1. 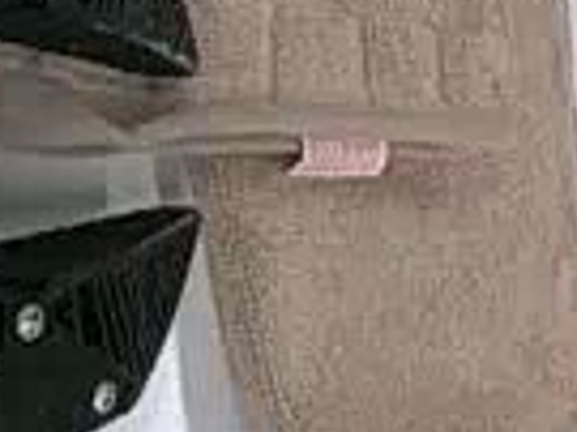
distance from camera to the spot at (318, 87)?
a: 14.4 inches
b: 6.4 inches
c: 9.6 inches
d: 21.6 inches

c

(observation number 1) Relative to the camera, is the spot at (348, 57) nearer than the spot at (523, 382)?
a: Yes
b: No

a

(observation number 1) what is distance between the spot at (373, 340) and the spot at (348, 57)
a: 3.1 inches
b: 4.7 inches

a

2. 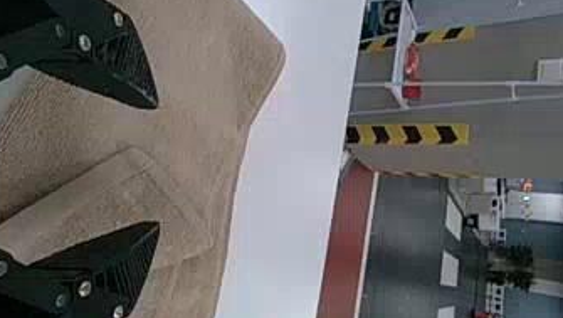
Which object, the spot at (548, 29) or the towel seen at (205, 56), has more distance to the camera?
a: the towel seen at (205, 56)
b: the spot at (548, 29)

b

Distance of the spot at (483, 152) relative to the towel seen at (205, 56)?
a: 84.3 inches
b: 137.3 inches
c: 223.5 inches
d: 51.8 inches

a

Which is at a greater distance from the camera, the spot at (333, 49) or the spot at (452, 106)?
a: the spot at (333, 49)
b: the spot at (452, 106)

b

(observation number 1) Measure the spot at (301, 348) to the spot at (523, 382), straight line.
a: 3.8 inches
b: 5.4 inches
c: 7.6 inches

a

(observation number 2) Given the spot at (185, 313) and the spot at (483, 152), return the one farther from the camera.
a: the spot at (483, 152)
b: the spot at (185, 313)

a

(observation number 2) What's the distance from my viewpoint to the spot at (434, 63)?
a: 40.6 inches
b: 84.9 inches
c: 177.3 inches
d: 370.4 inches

b

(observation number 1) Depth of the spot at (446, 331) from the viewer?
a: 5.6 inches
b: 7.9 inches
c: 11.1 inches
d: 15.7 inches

c

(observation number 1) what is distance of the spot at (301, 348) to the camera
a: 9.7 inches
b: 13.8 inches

a

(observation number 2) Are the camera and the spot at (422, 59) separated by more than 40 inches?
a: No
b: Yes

b

